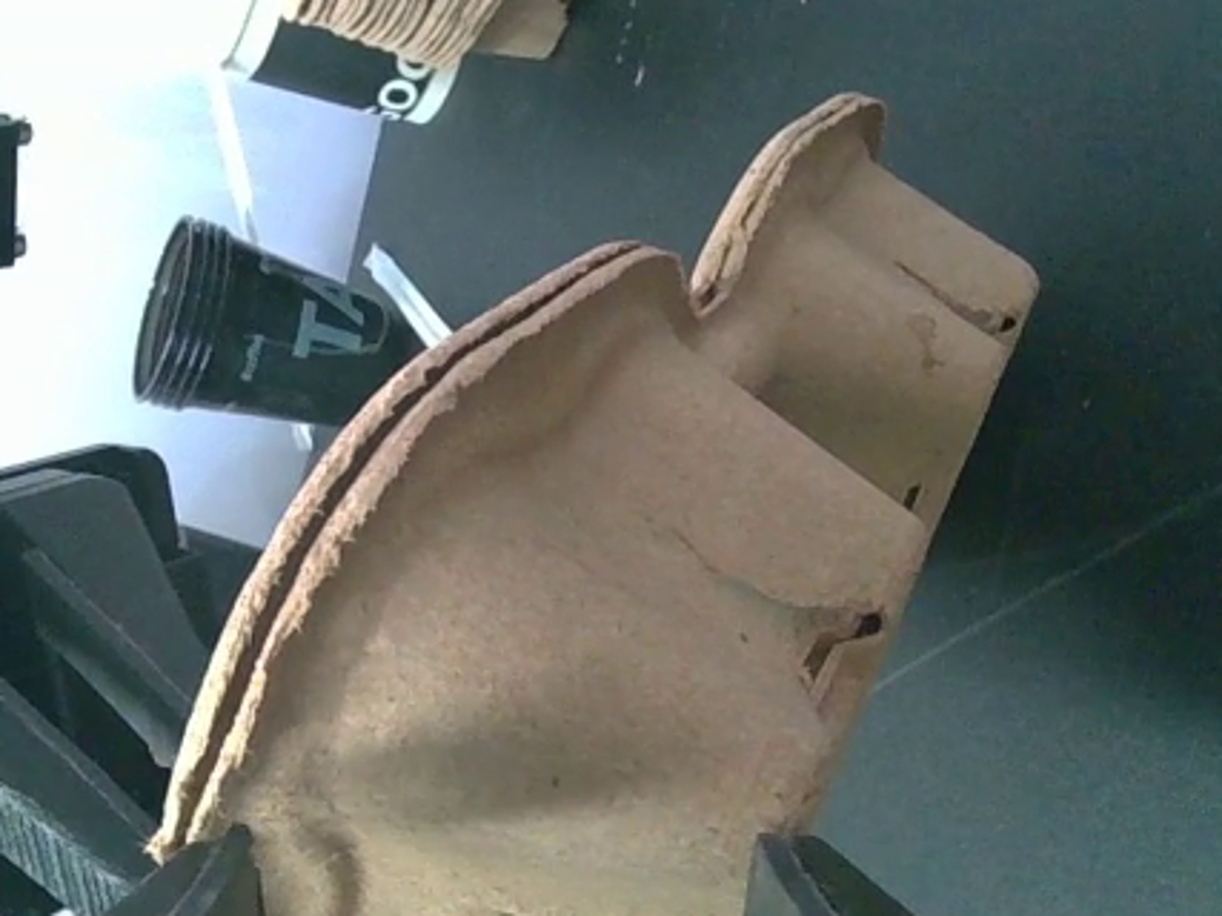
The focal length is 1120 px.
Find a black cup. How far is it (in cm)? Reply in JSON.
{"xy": [244, 333], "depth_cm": 49.4}
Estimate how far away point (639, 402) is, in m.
0.121
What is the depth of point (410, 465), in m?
0.099
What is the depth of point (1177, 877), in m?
0.186
